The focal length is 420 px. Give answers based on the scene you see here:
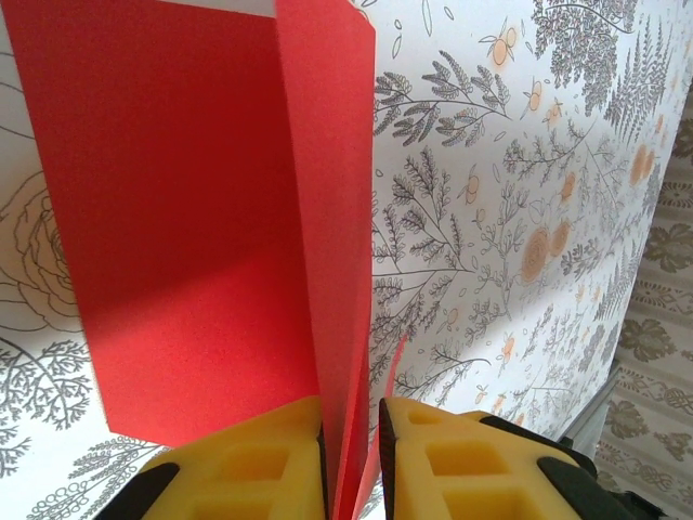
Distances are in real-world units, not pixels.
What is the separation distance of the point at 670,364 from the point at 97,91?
73.6cm

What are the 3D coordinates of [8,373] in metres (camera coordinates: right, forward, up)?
(-0.075, 0.091, -0.025)

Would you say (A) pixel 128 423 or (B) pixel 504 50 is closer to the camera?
(A) pixel 128 423

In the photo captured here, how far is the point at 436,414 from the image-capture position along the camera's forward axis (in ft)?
0.259

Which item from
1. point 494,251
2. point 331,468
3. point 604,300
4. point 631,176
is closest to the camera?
point 331,468

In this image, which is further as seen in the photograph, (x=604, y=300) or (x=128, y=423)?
(x=604, y=300)

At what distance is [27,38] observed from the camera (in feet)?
0.255

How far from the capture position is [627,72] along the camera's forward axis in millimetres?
315

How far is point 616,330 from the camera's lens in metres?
0.546

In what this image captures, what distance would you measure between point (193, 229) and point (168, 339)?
31 mm

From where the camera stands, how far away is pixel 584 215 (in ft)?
1.092

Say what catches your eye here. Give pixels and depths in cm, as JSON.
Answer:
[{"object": "paper", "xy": [184, 217], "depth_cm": 10.0}]

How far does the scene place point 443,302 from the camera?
0.215 m

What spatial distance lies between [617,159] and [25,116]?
15.89 inches

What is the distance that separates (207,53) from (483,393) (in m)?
0.265

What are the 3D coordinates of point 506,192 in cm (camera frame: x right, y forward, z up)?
(8.5, 23.0, 3.7)

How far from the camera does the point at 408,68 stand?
153 millimetres

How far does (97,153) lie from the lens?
3.49 inches
